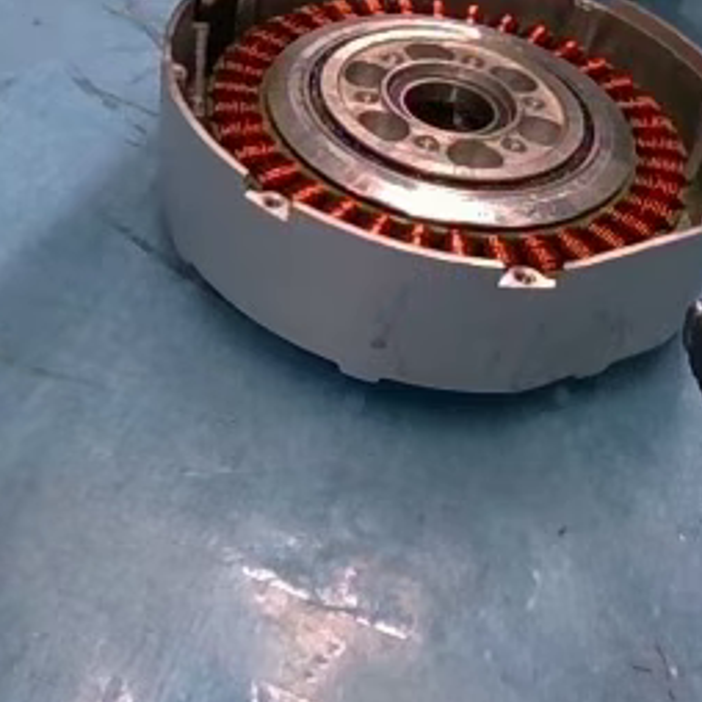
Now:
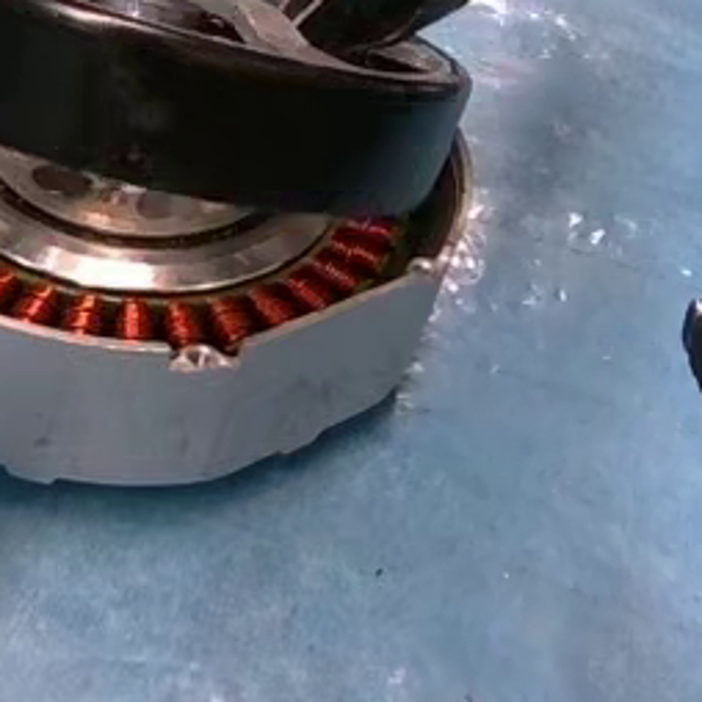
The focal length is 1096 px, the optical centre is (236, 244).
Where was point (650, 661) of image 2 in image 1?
out of view
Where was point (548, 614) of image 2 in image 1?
out of view
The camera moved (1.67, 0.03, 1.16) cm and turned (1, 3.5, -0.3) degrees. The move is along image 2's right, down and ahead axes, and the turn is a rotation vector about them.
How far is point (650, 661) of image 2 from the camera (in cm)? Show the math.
Same point in image 1: out of view, so can't triangulate
Estimated depth: about 13.2 cm
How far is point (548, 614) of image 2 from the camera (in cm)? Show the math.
Same point in image 1: out of view, so can't triangulate
Estimated depth: about 13.5 cm
